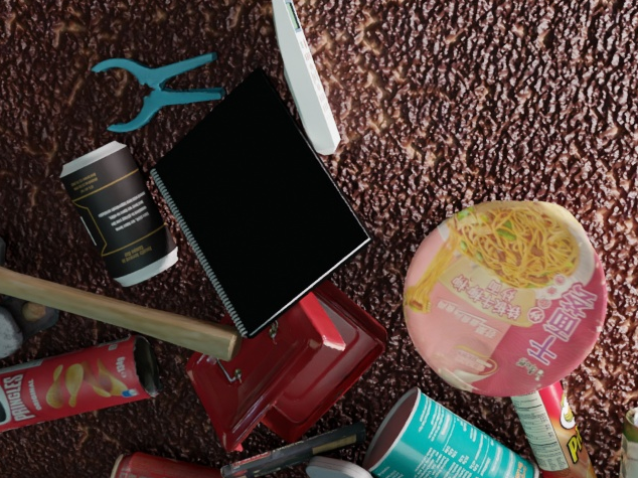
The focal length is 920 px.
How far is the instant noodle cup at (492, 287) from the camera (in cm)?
86.0
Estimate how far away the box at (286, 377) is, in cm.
92.2
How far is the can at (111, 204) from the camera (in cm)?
90.2
